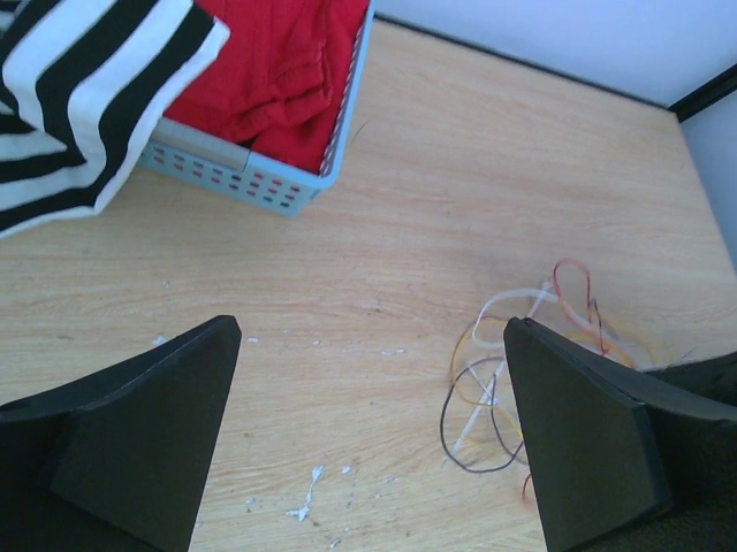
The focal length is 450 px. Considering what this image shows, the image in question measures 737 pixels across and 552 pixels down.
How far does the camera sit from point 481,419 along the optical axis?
0.421m

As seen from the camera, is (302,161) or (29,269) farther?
(302,161)

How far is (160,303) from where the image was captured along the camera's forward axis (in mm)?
338

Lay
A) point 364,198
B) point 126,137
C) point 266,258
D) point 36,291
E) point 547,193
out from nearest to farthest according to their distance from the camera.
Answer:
point 126,137 → point 36,291 → point 266,258 → point 364,198 → point 547,193

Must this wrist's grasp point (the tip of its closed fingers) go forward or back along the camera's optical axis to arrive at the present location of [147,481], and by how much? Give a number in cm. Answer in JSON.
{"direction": "back", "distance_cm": 5.9}

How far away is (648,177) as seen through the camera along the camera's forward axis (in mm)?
685

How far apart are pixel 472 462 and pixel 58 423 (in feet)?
1.289

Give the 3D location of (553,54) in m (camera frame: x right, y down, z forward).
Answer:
(0.288, -0.342, 0.688)

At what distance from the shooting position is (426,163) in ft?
1.641

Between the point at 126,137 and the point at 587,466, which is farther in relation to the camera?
the point at 126,137

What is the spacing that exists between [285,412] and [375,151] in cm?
27.9

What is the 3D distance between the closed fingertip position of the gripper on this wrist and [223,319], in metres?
0.039

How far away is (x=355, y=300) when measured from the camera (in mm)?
407

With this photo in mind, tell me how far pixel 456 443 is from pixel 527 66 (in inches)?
22.50

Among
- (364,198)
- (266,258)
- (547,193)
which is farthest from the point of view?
(547,193)

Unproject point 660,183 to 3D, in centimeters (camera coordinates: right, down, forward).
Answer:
(45.8, -14.6, 69.4)

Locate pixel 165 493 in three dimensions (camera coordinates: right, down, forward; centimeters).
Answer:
(-4.4, 4.8, 9.8)

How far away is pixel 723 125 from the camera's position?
2.599ft

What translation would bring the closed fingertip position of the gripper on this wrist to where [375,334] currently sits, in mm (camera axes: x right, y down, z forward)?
(15, 33, 255)

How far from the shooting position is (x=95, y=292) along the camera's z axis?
321 mm

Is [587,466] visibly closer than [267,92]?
Yes

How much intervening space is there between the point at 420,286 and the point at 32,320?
12.25 inches

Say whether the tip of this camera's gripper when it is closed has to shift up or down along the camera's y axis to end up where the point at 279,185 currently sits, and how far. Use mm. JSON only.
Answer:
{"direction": "up", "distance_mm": 89}

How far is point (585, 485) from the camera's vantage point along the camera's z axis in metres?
0.092

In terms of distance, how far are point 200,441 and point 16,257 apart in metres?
0.279

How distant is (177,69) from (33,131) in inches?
4.78

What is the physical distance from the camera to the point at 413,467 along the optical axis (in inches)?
14.89
